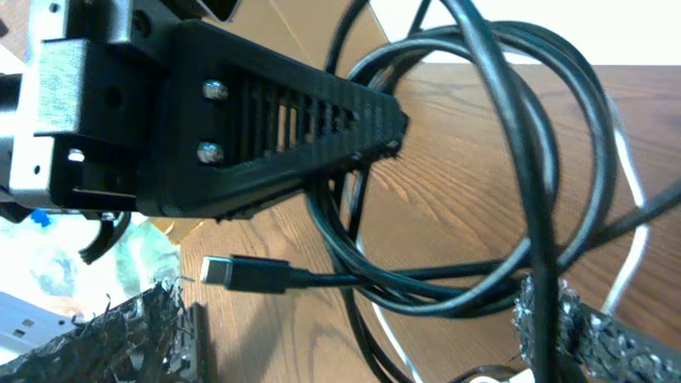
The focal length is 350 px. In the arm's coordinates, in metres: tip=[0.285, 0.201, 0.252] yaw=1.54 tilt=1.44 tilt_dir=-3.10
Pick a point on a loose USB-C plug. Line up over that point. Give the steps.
Loose USB-C plug: pixel (247, 272)
Where the gripper would land: below the image
Offset right in the image ~ -0.020 m
Offset up in the image ~ 0.012 m
Image right, in the arm's axes = (cos(yaw), sin(yaw)) = (cos(1.54), sin(1.54)) = (0.031, 1.000)
Image up, in the arm's axes = (-sin(yaw), cos(yaw)) = (-1.000, 0.031)
Move = offset right * image right + offset up * image up = -0.020 * (0.031, 1.000) + 0.012 * (-1.000, 0.031) = (-0.013, -0.020) m
Goal = tip + move = (0.285, 0.201) + (-0.013, -0.020) = (0.272, 0.181) m
Length of the move = sqrt((-0.013)**2 + (-0.020)**2) = 0.024 m
Lined up before moving (within 0.02 m)? 0.024 >= 0.02, so no
